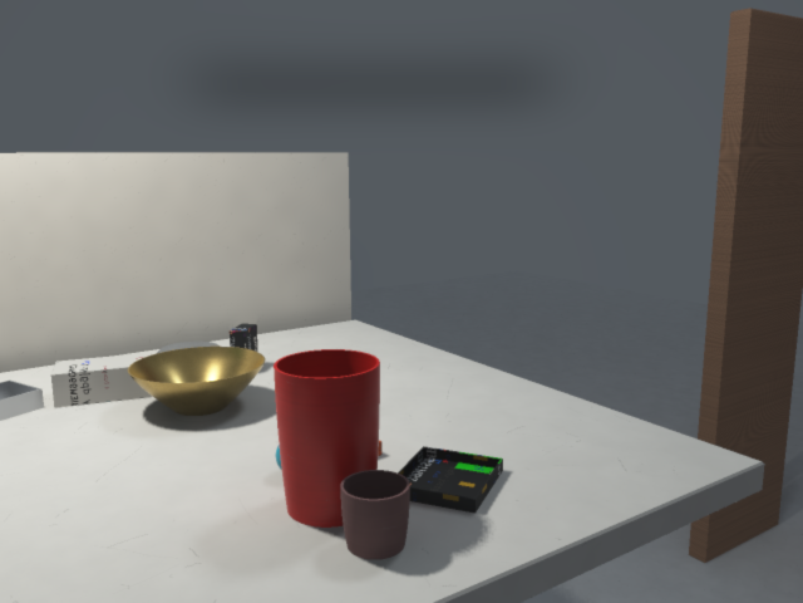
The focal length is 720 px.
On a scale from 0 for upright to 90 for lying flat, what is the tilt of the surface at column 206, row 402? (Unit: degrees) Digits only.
44
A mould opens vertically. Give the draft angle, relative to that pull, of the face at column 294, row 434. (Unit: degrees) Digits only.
2
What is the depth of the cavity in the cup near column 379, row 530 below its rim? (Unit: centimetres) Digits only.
4.3
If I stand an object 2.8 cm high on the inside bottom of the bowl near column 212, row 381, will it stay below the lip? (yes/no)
Yes
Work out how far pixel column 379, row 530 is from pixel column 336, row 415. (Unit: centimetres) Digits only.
8.9
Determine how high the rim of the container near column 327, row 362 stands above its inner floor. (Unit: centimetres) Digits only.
12.0
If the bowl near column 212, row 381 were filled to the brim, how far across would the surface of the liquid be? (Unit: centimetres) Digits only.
14.8
